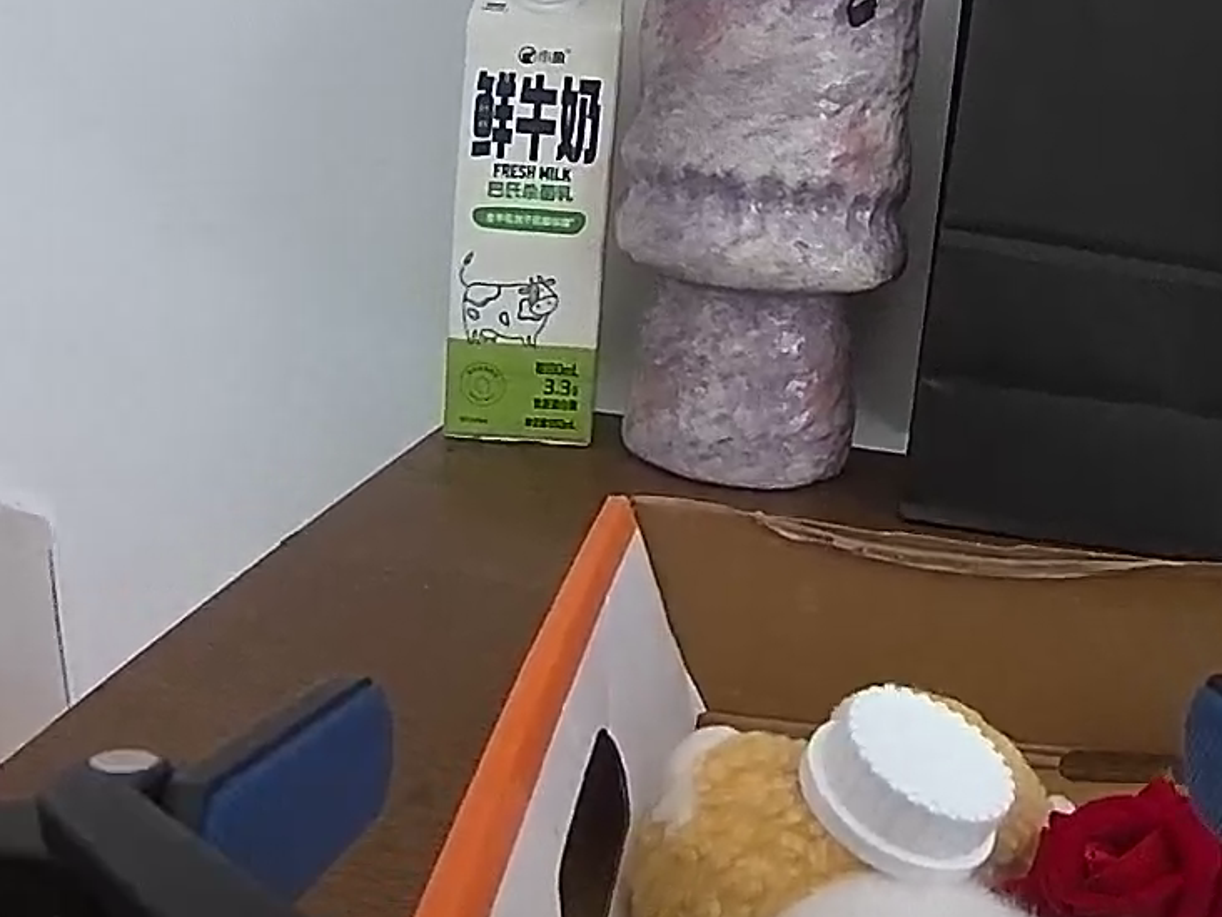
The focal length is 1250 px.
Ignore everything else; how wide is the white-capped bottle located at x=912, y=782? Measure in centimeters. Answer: 4.1 centimeters
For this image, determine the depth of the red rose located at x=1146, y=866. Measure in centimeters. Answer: 22.5 centimeters
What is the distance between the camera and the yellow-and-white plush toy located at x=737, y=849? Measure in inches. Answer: 8.6 inches
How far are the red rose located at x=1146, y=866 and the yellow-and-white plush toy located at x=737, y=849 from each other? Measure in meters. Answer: 0.080 meters
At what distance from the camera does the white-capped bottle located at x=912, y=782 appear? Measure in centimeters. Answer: 21.6 centimeters
